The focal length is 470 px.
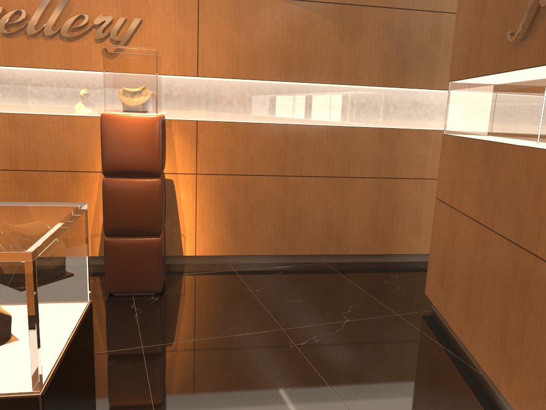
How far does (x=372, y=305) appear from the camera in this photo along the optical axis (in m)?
4.00

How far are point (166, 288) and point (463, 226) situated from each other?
98.4 inches

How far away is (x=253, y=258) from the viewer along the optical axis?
16.2 ft

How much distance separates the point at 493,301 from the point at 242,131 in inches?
108

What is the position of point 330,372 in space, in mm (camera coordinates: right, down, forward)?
(355, 1039, 2930)

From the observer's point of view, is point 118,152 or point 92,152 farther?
point 92,152

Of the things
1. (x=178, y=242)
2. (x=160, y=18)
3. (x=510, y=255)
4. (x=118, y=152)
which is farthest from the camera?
(x=178, y=242)

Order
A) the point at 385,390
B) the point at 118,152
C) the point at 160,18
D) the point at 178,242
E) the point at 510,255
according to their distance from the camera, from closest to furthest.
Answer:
the point at 510,255, the point at 385,390, the point at 118,152, the point at 160,18, the point at 178,242

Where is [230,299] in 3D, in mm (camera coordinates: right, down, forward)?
(-362, 794, 3992)

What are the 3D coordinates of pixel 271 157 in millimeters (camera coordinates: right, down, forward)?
(-19, -474, 4699)

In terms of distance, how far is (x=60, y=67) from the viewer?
423cm

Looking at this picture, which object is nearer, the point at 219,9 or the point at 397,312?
the point at 397,312

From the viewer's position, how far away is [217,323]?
354 centimetres

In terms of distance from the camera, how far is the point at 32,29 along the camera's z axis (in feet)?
13.4

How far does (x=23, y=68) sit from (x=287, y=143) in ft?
8.14

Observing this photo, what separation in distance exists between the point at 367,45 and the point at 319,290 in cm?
241

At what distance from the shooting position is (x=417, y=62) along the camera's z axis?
15.6ft

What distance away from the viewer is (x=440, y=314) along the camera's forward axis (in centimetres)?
378

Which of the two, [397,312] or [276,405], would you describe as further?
[397,312]

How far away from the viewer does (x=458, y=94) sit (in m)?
3.48

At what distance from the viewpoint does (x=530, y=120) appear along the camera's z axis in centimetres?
244

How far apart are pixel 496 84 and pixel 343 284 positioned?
2.28 m

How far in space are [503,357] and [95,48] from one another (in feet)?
13.1
